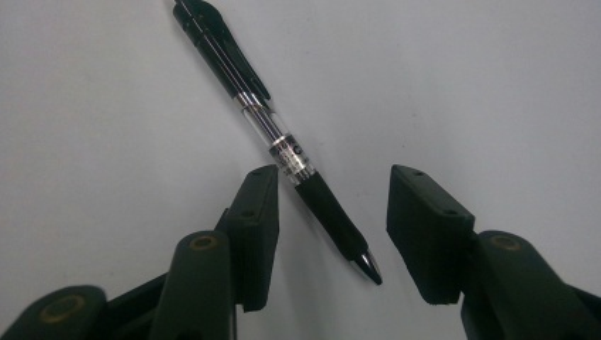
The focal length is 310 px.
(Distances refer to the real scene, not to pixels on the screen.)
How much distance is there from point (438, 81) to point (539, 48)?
67 millimetres

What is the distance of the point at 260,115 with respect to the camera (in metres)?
0.12

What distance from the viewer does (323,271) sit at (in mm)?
132

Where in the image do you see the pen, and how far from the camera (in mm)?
(282,153), 125 mm

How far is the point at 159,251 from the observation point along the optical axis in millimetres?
120

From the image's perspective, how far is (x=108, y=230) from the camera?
117 millimetres

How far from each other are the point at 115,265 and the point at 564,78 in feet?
0.78

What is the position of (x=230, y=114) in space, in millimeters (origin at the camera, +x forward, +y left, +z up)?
(131, 30, 24)

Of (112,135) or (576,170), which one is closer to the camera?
(112,135)

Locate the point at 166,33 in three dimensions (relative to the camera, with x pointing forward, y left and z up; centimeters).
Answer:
(12.9, 5.6, 5.7)

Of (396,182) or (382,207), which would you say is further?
(382,207)

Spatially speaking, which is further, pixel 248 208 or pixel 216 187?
pixel 216 187

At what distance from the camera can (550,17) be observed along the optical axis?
169 millimetres

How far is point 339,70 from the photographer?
14.2cm

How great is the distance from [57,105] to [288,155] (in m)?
0.09

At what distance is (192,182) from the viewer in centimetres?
12.5

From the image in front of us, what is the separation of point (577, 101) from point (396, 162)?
0.378ft

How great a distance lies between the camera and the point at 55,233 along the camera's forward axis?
0.11 meters
